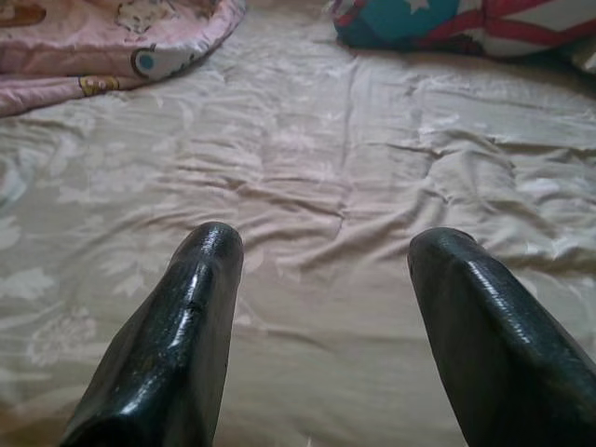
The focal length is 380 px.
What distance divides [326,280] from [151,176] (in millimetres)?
303

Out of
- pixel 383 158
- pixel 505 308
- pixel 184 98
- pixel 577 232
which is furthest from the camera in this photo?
pixel 184 98

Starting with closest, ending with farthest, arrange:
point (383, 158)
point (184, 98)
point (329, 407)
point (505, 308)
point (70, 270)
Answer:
point (505, 308) → point (329, 407) → point (70, 270) → point (383, 158) → point (184, 98)

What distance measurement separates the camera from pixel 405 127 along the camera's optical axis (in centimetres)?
71.3

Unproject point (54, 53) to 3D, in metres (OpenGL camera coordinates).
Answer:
(-0.449, 0.317, -0.690)

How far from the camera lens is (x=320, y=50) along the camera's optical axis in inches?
38.69

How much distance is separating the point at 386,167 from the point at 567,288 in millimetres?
297

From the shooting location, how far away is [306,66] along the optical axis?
35.38 inches

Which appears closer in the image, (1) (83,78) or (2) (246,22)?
(1) (83,78)

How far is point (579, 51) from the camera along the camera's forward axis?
2.903 feet

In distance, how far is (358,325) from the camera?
1.250 feet

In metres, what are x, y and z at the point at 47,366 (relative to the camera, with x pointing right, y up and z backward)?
(-0.220, -0.127, -0.330)

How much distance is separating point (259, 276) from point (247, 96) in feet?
1.563

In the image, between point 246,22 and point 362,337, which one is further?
point 246,22

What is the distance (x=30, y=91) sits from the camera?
0.647m

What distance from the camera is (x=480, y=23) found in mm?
950

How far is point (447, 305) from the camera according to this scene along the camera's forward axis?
0.082 m

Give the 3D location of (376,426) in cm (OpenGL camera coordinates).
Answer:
(6.8, -17.1, -31.2)

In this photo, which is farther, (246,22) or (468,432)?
(246,22)

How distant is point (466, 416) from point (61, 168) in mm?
601

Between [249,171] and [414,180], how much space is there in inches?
10.20

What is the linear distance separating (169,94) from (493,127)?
2.128ft

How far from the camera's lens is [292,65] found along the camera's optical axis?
89.8cm
